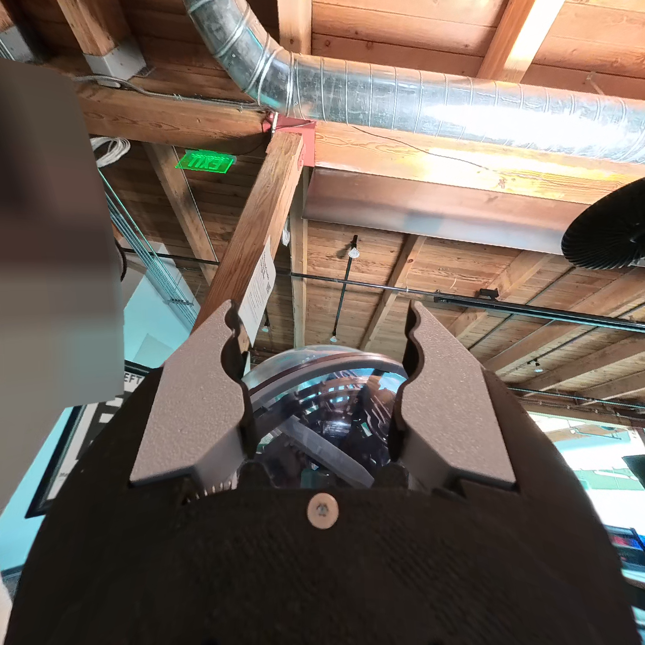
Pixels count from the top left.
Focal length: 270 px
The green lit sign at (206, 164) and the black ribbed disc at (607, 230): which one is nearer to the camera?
The black ribbed disc.

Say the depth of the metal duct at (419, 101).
About 1325 millimetres.

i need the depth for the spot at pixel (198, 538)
About 46 millimetres.

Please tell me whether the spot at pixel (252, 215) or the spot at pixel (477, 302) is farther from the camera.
The spot at pixel (477, 302).

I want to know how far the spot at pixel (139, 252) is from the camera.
About 3086 millimetres.

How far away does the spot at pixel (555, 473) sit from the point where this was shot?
About 59 millimetres.

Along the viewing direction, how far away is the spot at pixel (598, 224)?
About 928 millimetres.

